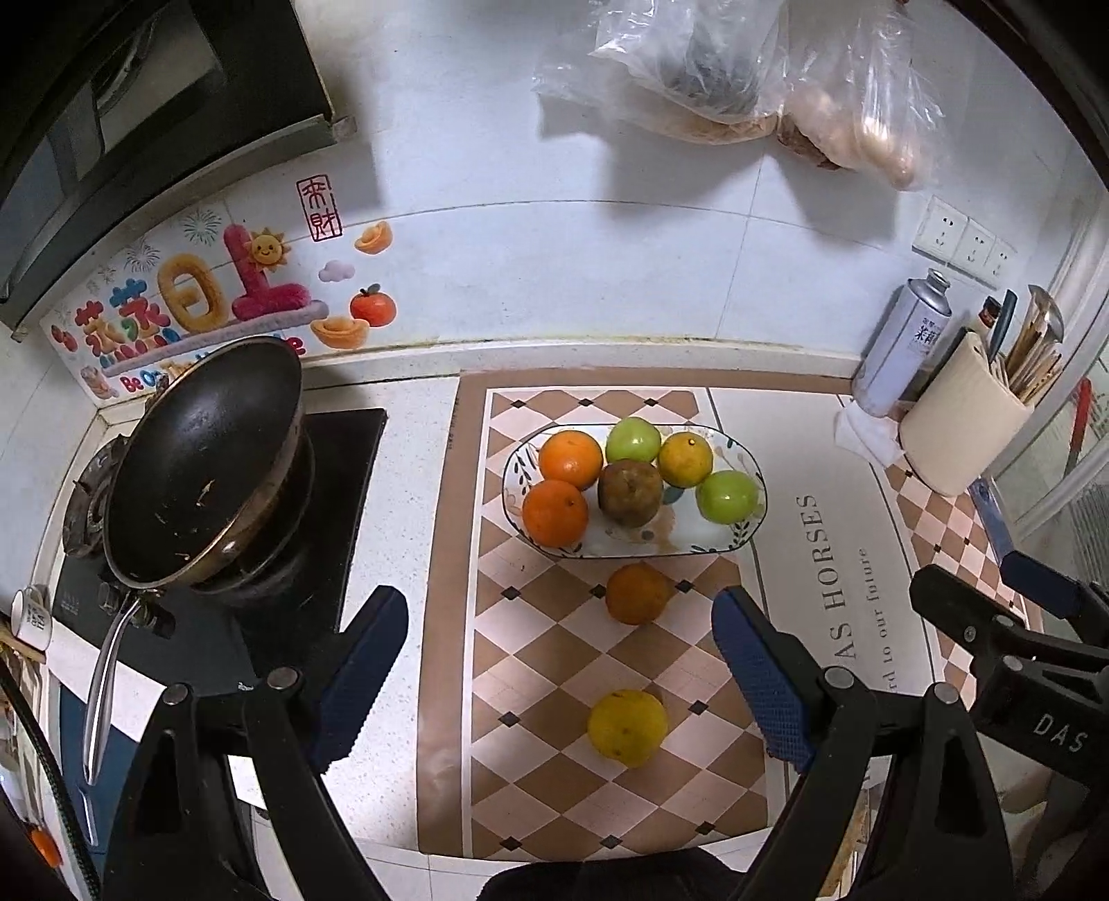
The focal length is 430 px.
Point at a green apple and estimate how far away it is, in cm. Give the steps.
Pixel: (726, 495)
Edges: (727, 470), (727, 524)
Span in the image = 524 − 470 = 54 px
True span ≈ 5.2 cm
Distance = focal length × true span ÷ span in the image = 430 × 5.2 ÷ 54 = 41.4 cm
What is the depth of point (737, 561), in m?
0.400
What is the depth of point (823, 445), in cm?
48.3
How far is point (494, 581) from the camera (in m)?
0.393
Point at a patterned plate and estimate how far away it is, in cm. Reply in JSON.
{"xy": [679, 530], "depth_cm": 41.2}
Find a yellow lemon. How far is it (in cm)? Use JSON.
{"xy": [629, 727], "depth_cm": 26.5}
